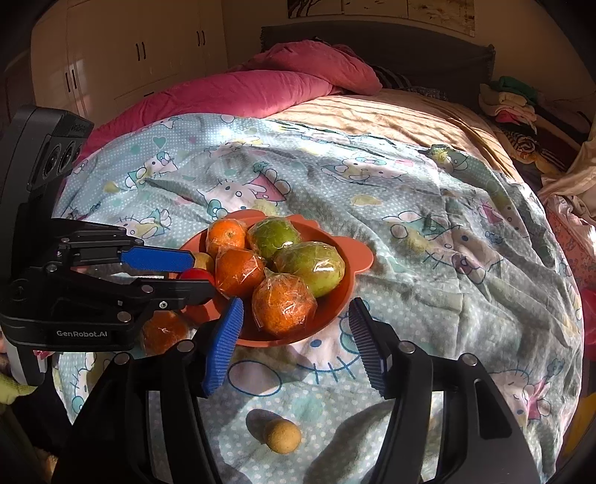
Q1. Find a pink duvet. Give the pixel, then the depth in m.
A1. x=231, y=92, 0.486m

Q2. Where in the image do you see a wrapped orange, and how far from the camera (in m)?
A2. x=284, y=304, 0.125m

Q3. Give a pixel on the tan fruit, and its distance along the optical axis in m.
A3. x=281, y=435, 0.096m

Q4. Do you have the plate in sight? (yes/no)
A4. yes

